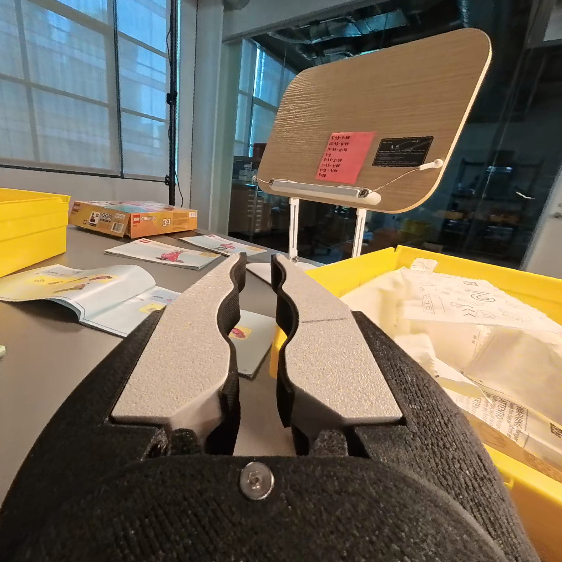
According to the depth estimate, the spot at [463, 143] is 406 cm from the camera.
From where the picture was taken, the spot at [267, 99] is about 461 cm away.
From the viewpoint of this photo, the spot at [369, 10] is 309 cm away.
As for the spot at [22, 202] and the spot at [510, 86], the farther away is the spot at [510, 86].
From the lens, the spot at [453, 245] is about 419 cm away.
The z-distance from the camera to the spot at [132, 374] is 7 cm.
